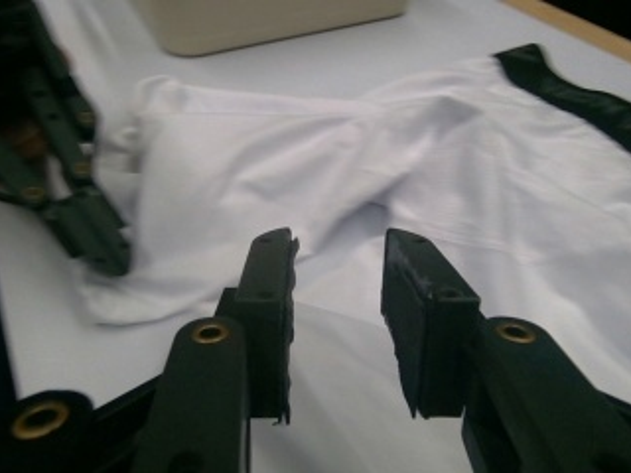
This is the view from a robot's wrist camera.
### The bin at (280, 24) is how far from the camera (cm)? Answer in a sentence.
The distance from the camera to the bin at (280, 24) is 35.7 cm.

### How far into the scene is the shorts at (478, 198), counting from the camera (cm)? Answer in a sentence.
Looking through the camera, the shorts at (478, 198) is about 25.6 cm away.

### Which object, the spot at pixel (87, 284) or the spot at pixel (223, 103), has more distance to the camera? Answer in a sentence.
Between the spot at pixel (87, 284) and the spot at pixel (223, 103), the one lying at greater depth is the spot at pixel (223, 103).

### Does the spot at pixel (535, 241) lie beyond 33 cm of the camera? Write 1 for yes and 0 for no.
0

### How much farther from the camera is the spot at pixel (129, 119) than the spot at pixel (588, 251) (cm)? Answer in a sentence.
Relative to the camera, the spot at pixel (129, 119) is deeper than the spot at pixel (588, 251) by 4.7 cm.

### What's the camera depth reading for the spot at pixel (119, 263) (cm)? Answer in a sentence.
From the viewpoint of this photo, the spot at pixel (119, 263) is 18.5 cm away.

### Are the camera and the spot at pixel (306, 282) separated by more than 27 cm? Write 1 for yes and 0 for no.
0

### I'd like to know the distance between the shorts at (478, 198) and the spot at pixel (535, 241). Answer in cm. Answer in a sentence.
The segment joining the shorts at (478, 198) and the spot at pixel (535, 241) has a length of 4.0 cm.

